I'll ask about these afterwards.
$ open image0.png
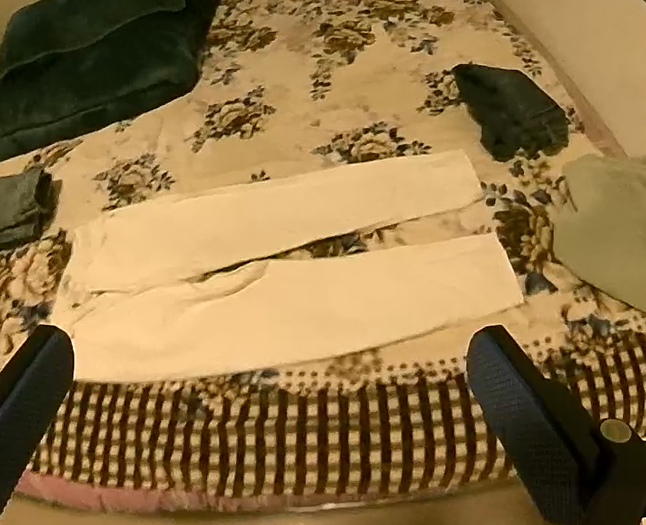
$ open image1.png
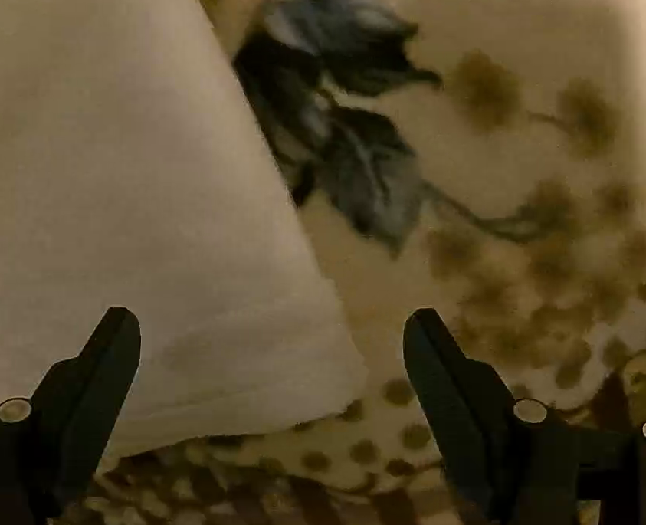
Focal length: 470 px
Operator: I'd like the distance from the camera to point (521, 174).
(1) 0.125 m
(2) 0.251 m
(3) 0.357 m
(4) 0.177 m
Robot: 1
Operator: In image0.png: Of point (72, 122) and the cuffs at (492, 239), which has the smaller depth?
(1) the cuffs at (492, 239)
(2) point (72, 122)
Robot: 1
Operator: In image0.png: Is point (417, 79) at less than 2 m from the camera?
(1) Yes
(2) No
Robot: 1
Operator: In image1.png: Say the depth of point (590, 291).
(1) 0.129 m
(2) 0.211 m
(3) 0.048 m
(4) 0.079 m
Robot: 1
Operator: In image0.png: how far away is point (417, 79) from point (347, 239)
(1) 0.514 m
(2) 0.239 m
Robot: 1
